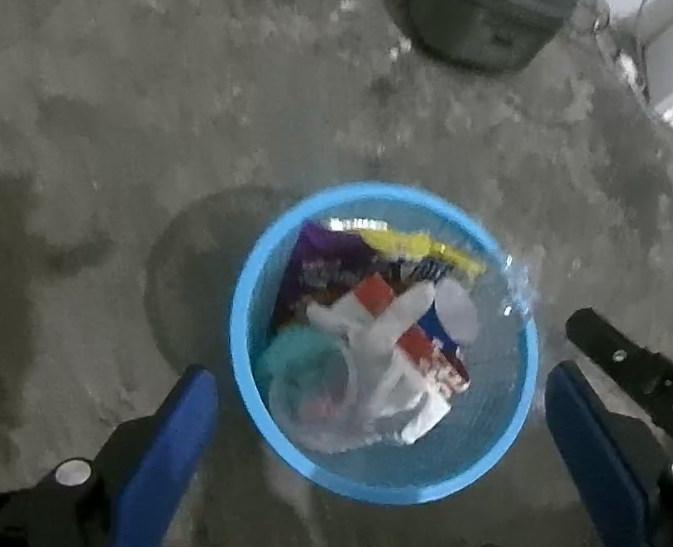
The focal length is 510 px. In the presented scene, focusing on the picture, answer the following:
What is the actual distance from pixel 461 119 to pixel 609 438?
73.0 cm

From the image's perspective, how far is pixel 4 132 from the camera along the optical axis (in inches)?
21.41

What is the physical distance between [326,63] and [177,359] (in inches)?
18.55

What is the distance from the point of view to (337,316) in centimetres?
42.6

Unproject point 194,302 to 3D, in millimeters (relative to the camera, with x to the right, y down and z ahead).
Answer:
(-160, 34, 558)

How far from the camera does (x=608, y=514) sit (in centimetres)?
8.2

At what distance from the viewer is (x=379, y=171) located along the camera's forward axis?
2.220 ft

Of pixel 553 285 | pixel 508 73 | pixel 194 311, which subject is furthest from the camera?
pixel 508 73

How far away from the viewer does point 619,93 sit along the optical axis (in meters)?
0.918

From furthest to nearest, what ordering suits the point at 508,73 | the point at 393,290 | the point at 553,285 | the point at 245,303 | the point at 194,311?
the point at 508,73 > the point at 553,285 > the point at 194,311 > the point at 393,290 > the point at 245,303

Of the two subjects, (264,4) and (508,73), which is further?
(508,73)

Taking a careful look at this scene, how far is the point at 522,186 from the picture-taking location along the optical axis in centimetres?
74.3

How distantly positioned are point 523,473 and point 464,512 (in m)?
0.100

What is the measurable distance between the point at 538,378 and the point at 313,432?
37.1 centimetres

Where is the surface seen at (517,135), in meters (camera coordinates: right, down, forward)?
(0.295, -0.226, 0.776)

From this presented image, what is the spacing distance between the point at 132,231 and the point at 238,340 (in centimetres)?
28.9

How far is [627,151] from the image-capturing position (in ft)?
2.824

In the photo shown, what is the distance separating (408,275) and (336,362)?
0.096 meters

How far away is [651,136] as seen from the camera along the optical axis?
2.983ft

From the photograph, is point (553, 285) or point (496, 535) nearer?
point (496, 535)

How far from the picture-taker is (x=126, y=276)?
54.4 cm

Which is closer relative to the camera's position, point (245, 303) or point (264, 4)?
point (245, 303)

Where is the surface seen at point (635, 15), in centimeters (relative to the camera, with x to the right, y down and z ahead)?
(74.5, -64.8, 99.5)
